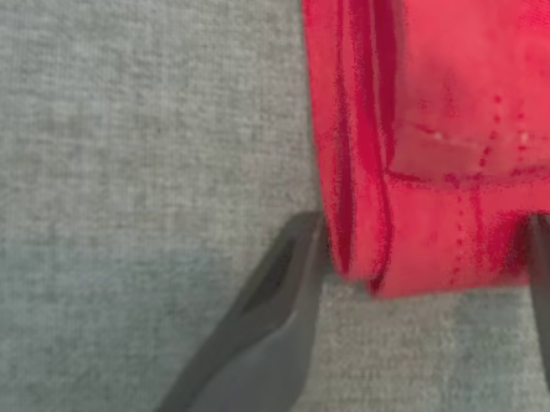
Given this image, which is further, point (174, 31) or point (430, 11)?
point (174, 31)

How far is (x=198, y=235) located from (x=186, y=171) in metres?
0.010

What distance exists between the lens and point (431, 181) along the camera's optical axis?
3.59 inches

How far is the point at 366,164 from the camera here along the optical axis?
9.2cm

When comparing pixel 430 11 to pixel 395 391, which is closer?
pixel 430 11

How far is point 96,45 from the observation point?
3.87 inches

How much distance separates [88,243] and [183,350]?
0.021 m

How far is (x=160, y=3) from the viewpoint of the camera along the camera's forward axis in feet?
0.327

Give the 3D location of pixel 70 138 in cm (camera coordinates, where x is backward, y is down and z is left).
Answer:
(-9.7, -1.0, 3.0)

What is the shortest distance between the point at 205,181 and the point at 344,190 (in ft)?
0.072

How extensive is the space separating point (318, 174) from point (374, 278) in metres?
0.020

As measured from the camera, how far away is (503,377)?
103 mm

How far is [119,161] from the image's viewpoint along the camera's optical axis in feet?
0.321

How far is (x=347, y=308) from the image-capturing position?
10.1cm

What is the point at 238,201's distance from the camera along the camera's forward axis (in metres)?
0.099

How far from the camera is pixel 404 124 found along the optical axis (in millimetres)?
80

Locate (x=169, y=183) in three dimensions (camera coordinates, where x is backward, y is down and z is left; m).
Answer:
(-0.098, -0.004, 0.016)

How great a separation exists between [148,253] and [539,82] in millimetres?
64

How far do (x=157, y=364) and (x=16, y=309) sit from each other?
21mm

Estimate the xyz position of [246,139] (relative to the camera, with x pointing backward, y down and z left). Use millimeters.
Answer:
(-100, -11, 4)

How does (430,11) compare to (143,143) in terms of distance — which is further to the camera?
(143,143)
